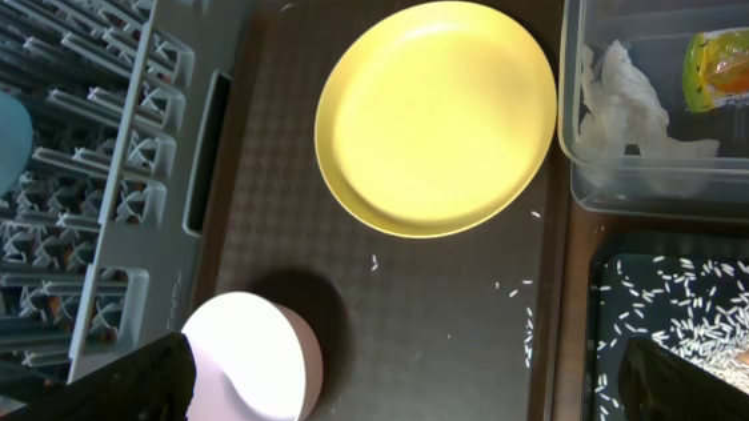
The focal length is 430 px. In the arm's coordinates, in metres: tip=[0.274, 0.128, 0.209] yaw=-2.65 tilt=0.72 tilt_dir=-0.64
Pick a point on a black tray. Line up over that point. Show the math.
Black tray: at (727, 311)
Going straight down, the gripper lands at: (514, 329)
Offset right in the image: about 0.124 m
Offset up in the image: about 0.013 m
Image right, in the arm's axes = (cos(yaw), sin(yaw)) = (cos(-2.65), sin(-2.65)) = (-0.882, -0.472)
Image up, in the arm's axes = (-sin(yaw), cos(yaw)) = (0.472, -0.882)
Move = offset right * image right + offset up * image up = 0.124 * (-0.882, -0.472) + 0.013 * (0.472, -0.882) = (-0.103, -0.070) m
Target = tip + move = (0.274, 0.128) + (-0.103, -0.070) = (0.171, 0.058) m
Length of the move = sqrt((-0.103)^2 + (-0.070)^2) = 0.125 m
Lined up before moving (within 0.02 m)? 0.125 >= 0.02, so no
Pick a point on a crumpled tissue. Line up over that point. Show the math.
Crumpled tissue: at (619, 111)
Going straight down, the gripper lands at: (514, 329)
Offset right in the image: about 0.075 m
Offset up in the image: about 0.137 m
Image right, in the arm's axes = (cos(yaw), sin(yaw)) = (cos(-2.65), sin(-2.65)) = (-0.882, -0.472)
Image up, in the arm's axes = (-sin(yaw), cos(yaw)) = (0.472, -0.882)
Move = offset right * image right + offset up * image up = 0.075 * (-0.882, -0.472) + 0.137 * (0.472, -0.882) = (-0.001, -0.156) m
Target = tip + move = (0.274, 0.128) + (-0.001, -0.156) = (0.273, -0.028) m
Length of the move = sqrt((-0.001)^2 + (-0.156)^2) = 0.156 m
Lined up before moving (within 0.02 m)? 0.156 >= 0.02, so no
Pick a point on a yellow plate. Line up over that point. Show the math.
Yellow plate: at (439, 117)
Going straight down, the gripper lands at: (514, 329)
Offset right in the image: about -0.049 m
Offset up in the image: about 0.159 m
Image right, in the arm's axes = (cos(yaw), sin(yaw)) = (cos(-2.65), sin(-2.65)) = (-0.882, -0.472)
Image up, in the arm's axes = (-sin(yaw), cos(yaw)) = (0.472, -0.882)
Move = offset right * image right + offset up * image up = -0.049 * (-0.882, -0.472) + 0.159 * (0.472, -0.882) = (0.118, -0.117) m
Target = tip + move = (0.274, 0.128) + (0.118, -0.117) = (0.392, 0.011) m
Length of the move = sqrt(0.118^2 + (-0.117)^2) = 0.166 m
Lined up before moving (within 0.02 m)? 0.166 >= 0.02, so no
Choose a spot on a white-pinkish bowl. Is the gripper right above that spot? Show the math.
White-pinkish bowl: at (244, 379)
Going straight down, the gripper lands at: (514, 329)
Offset right in the image: about -0.216 m
Offset up in the image: about -0.045 m
Image right, in the arm's axes = (cos(yaw), sin(yaw)) = (cos(-2.65), sin(-2.65)) = (-0.882, -0.472)
Image up, in the arm's axes = (-sin(yaw), cos(yaw)) = (0.472, -0.882)
Move = offset right * image right + offset up * image up = -0.216 * (-0.882, -0.472) + (-0.045) * (0.472, -0.882) = (0.169, 0.142) m
Target = tip + move = (0.274, 0.128) + (0.169, 0.142) = (0.443, 0.270) m
Length of the move = sqrt(0.169^2 + 0.142^2) = 0.221 m
Lined up (within 0.02 m)? 0.221 >= 0.02, so no
